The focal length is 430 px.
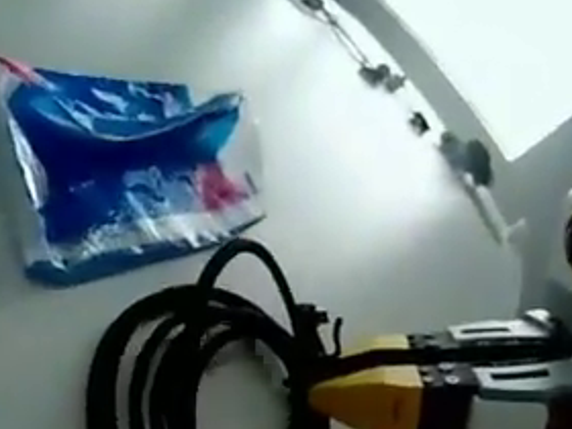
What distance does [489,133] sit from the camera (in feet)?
6.175

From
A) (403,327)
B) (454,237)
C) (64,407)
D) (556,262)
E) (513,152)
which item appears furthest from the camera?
(513,152)

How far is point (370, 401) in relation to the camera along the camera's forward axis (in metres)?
0.147

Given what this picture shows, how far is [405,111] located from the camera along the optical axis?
38.25 inches

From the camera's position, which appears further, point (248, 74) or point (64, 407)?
point (248, 74)

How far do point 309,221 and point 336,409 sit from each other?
0.513 feet

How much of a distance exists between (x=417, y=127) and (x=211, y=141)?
0.815 metres

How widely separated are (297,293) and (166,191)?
0.304 feet

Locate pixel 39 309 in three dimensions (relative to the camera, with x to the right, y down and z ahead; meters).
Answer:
(-0.080, 0.030, 0.124)

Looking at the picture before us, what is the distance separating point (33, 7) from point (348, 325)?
0.282 meters

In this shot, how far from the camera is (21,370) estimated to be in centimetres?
10.7

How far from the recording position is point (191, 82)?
29.3 cm

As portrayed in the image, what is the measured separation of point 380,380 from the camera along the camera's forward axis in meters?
0.147

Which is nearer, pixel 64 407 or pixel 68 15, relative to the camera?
pixel 64 407

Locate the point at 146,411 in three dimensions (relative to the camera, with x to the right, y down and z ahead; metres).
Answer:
(-0.046, 0.067, 0.131)

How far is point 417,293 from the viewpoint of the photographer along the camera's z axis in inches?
14.89

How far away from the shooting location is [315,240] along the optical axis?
28.5cm

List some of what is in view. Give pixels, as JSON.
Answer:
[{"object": "coiled black cable", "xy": [193, 362]}]
